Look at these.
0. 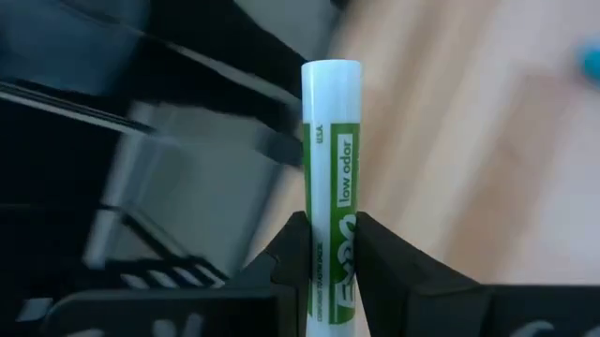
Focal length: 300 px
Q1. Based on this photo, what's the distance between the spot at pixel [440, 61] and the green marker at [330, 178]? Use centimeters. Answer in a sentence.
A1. The direct distance between the spot at pixel [440, 61] and the green marker at [330, 178] works out to 18.4 centimetres.

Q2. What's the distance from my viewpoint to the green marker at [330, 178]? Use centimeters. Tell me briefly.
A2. The green marker at [330, 178] sits 8.7 centimetres from the camera.

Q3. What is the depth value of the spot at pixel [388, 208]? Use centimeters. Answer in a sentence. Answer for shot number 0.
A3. From the look of it, the spot at pixel [388, 208] is 22.4 centimetres from the camera.

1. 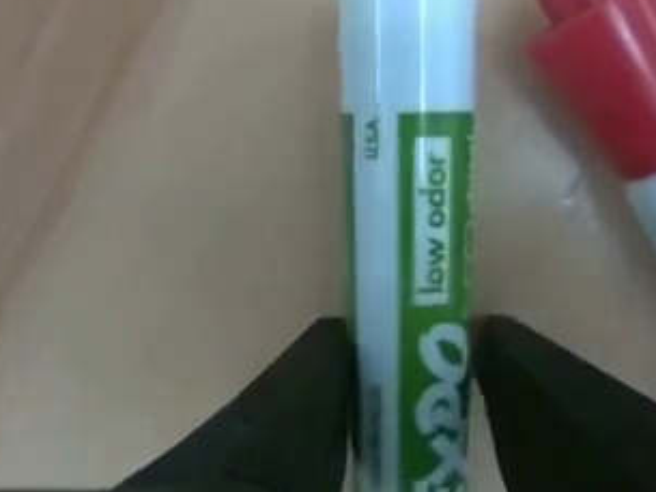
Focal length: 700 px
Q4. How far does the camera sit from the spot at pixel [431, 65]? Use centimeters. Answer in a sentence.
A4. The distance between the lens and the spot at pixel [431, 65] is 7.5 centimetres.

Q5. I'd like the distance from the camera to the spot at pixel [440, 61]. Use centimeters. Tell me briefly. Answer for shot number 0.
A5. The depth of the spot at pixel [440, 61] is 22.2 centimetres.

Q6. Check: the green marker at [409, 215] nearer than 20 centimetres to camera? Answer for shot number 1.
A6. yes

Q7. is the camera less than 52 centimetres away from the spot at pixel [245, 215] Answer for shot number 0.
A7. yes

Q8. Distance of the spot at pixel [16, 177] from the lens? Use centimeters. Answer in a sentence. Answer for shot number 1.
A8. Measured from the camera, the spot at pixel [16, 177] is 9.2 centimetres away.

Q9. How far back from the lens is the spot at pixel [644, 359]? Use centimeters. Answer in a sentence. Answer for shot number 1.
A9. The camera sees the spot at pixel [644, 359] at a depth of 9.3 centimetres.

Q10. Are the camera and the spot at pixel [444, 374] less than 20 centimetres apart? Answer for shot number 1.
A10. yes

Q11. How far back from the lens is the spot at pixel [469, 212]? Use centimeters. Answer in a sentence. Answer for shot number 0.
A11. The camera sees the spot at pixel [469, 212] at a depth of 19.9 centimetres.

